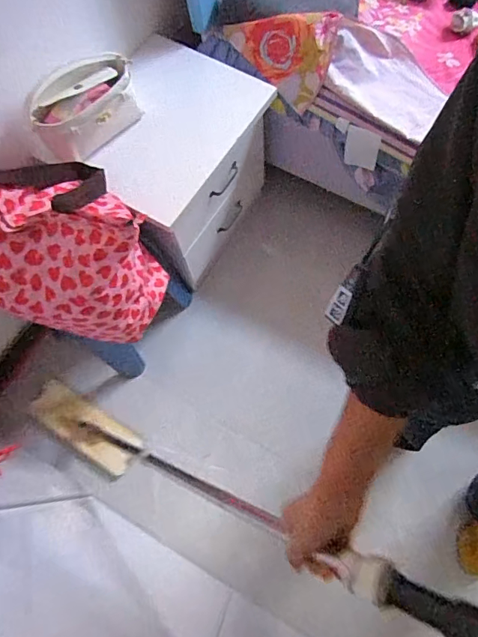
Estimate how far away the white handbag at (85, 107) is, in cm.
96.6
